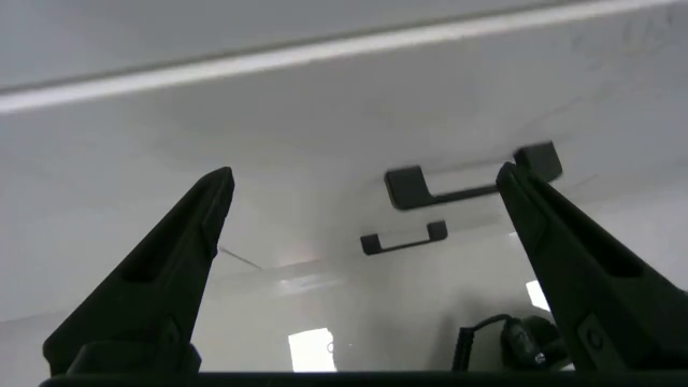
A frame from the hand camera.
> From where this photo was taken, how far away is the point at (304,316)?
That's 58.5 centimetres.
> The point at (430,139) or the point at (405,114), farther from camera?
I think the point at (430,139).
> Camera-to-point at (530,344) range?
Estimated at 38.6 centimetres.
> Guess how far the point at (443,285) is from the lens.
Somewhere near 59.9 centimetres.
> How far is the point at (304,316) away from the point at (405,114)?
I get 50.4 centimetres.
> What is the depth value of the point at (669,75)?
Its depth is about 15.8 centimetres.
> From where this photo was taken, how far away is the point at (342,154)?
17.1 centimetres from the camera.
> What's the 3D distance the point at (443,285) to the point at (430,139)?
They're about 48.2 centimetres apart.
